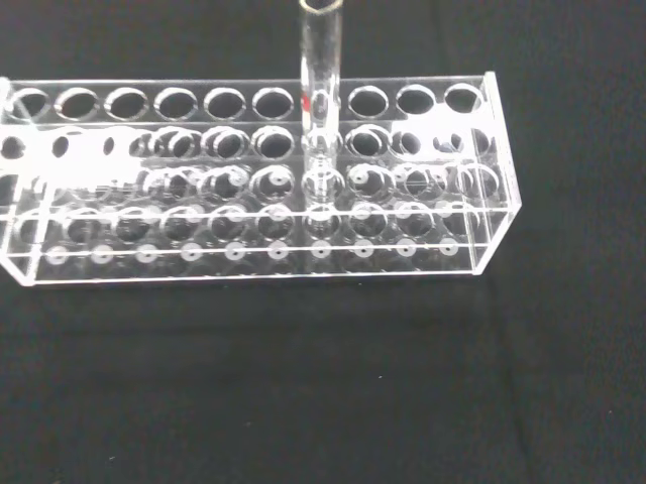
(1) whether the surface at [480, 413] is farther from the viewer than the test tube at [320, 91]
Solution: Yep
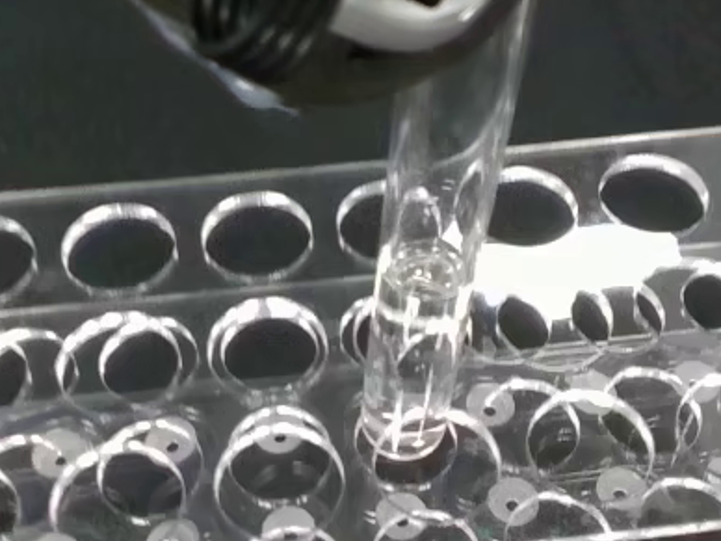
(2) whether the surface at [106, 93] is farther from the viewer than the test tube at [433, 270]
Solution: Yep
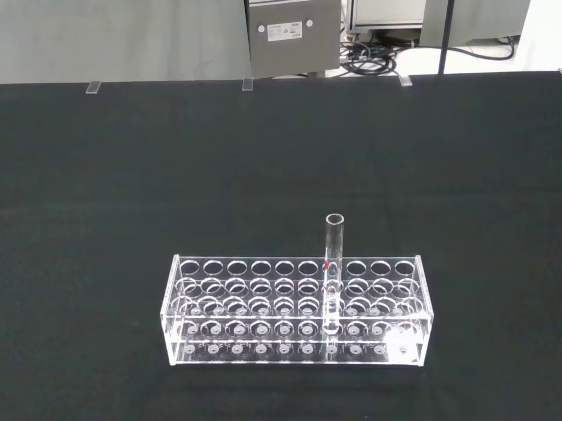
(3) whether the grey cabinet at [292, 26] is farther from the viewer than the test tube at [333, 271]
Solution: Yep
